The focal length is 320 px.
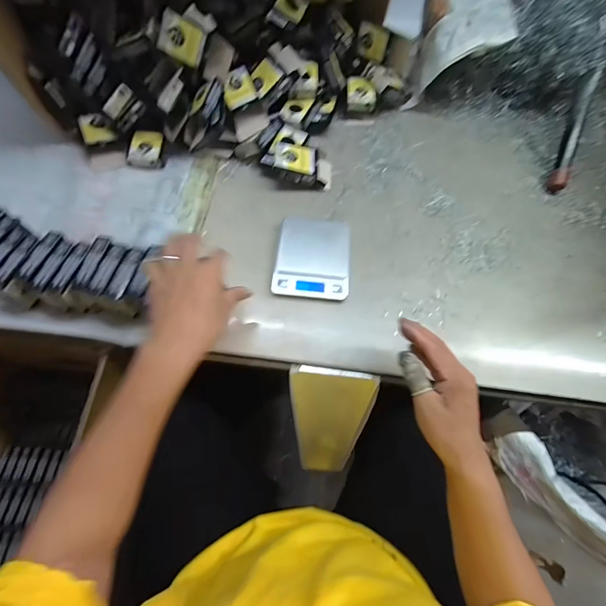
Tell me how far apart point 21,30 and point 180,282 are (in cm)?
51.4

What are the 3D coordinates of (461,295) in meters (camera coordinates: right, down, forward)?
(0.236, -0.010, 0.472)

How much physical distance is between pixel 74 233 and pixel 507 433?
71.4 centimetres

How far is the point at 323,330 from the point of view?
0.44 m

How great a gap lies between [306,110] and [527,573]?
67.7 centimetres

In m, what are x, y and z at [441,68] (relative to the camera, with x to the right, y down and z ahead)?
(0.241, -0.407, 0.557)

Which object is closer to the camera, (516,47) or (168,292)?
(168,292)

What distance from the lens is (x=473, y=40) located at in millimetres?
531

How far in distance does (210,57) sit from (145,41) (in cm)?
10.1

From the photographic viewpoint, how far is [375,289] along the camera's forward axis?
18.26 inches

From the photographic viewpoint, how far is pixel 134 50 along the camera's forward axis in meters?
0.49

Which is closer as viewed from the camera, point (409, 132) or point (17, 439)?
point (409, 132)

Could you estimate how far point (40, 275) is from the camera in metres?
0.38

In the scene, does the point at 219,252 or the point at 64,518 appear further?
the point at 219,252

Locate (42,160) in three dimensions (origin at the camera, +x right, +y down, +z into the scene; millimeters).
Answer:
(-422, -231, 529)

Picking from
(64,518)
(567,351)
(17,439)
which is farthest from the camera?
(17,439)

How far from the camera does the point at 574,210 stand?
541 mm

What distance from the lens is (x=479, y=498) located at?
296mm

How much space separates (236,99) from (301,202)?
0.19 metres

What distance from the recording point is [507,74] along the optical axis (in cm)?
61.3

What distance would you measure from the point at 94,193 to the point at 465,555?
67.9 centimetres

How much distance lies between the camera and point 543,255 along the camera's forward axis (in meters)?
0.50

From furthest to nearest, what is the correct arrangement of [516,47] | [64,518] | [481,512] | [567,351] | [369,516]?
1. [516,47]
2. [369,516]
3. [567,351]
4. [481,512]
5. [64,518]
